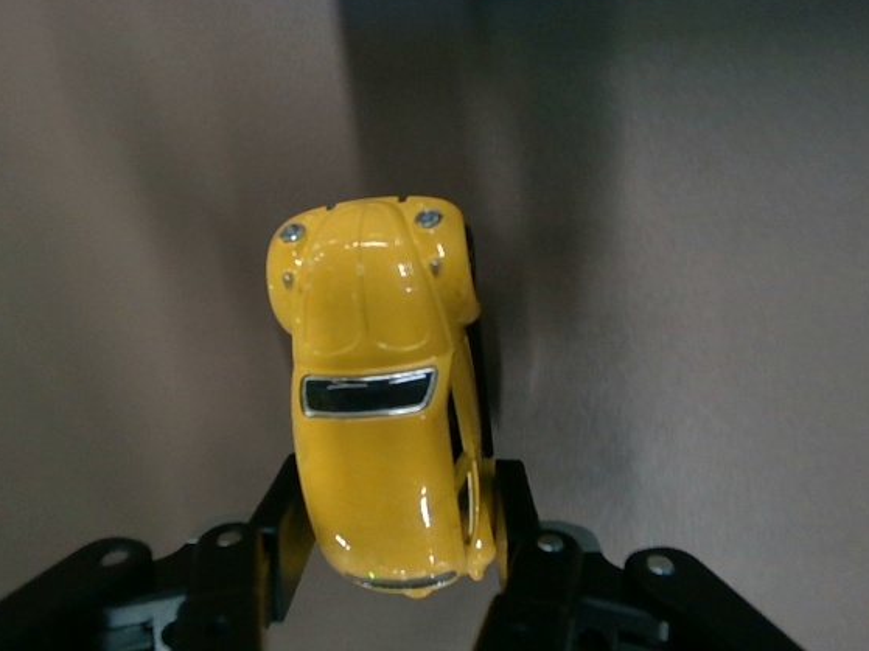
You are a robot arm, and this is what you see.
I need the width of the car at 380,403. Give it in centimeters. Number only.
4.1
